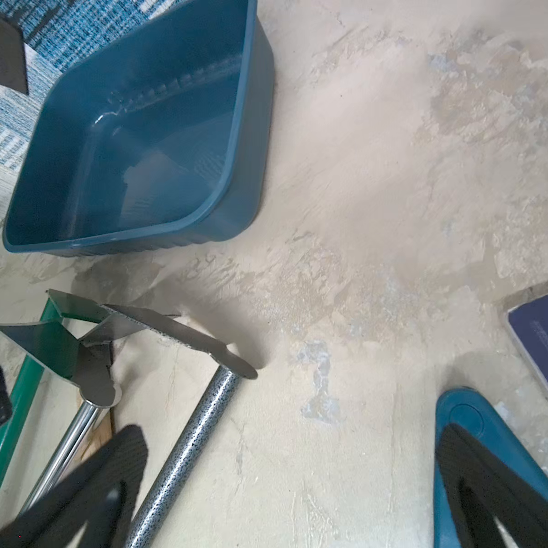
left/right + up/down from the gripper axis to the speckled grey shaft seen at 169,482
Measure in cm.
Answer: left by 9.7, down by 16.0
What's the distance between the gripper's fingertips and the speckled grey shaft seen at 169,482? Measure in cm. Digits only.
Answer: 20.6
